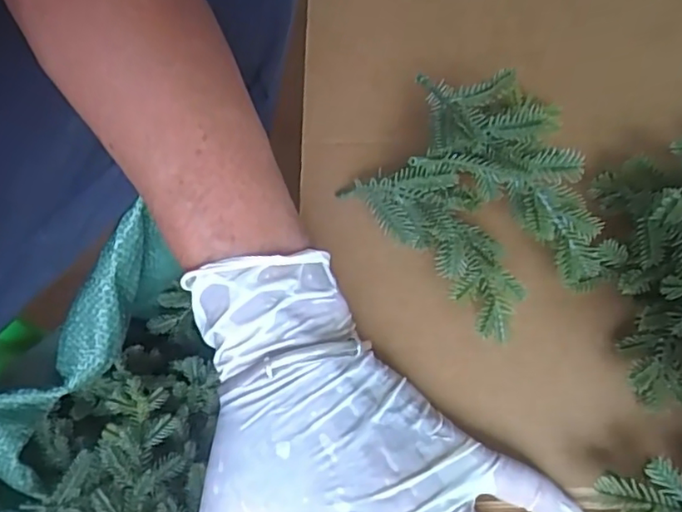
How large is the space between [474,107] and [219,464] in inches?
7.83

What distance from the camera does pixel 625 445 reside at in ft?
0.841

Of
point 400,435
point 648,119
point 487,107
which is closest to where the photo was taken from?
point 400,435

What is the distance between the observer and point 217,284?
22.9 cm

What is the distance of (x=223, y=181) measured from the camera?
0.235 m

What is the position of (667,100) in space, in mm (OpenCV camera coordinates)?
(194, -92, 355)

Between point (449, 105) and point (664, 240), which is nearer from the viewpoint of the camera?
point (664, 240)

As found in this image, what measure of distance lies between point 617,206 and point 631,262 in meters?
0.041

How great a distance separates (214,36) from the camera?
0.255m

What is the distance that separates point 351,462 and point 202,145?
0.436ft

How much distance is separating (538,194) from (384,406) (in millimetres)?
119

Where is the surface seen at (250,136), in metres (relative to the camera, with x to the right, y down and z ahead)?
(-0.038, -0.050, 0.248)

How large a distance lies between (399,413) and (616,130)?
22.3 cm

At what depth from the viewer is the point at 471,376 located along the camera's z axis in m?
0.271

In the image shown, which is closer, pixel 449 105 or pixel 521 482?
pixel 521 482

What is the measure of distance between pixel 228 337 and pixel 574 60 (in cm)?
26.0

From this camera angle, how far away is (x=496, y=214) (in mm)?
298

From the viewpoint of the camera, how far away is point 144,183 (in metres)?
0.238

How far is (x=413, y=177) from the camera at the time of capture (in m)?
0.285

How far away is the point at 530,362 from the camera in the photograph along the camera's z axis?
0.894 ft

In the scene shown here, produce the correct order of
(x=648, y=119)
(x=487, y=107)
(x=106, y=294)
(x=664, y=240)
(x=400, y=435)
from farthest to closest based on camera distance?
(x=106, y=294) > (x=648, y=119) > (x=487, y=107) > (x=664, y=240) > (x=400, y=435)

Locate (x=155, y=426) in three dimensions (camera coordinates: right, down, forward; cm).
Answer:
(-12.5, 11.5, 40.0)

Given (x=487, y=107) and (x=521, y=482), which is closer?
(x=521, y=482)
